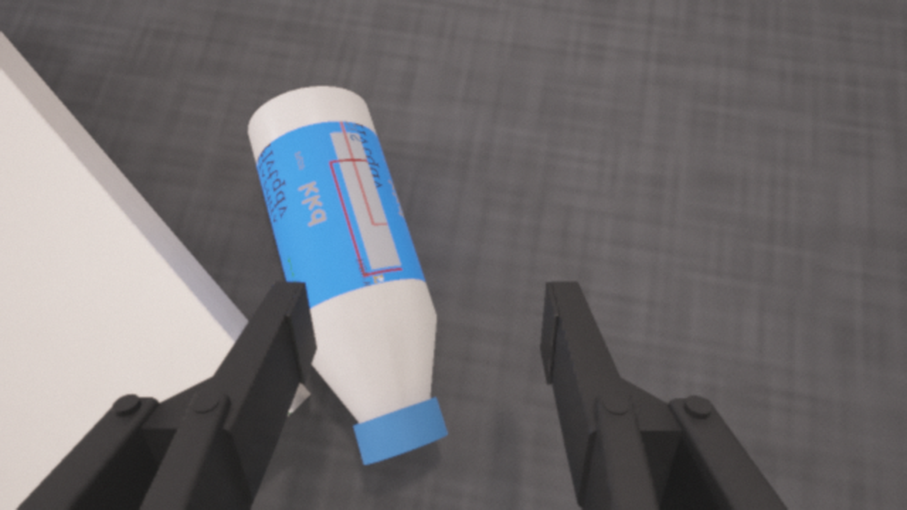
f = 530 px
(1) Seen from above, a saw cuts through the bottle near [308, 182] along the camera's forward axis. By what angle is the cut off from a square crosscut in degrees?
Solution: 71
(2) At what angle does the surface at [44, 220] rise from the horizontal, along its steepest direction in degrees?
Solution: 11
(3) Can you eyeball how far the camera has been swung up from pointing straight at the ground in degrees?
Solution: 15
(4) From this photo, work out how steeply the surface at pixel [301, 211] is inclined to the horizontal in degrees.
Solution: 21
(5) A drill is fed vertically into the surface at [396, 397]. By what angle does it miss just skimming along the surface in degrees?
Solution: 64
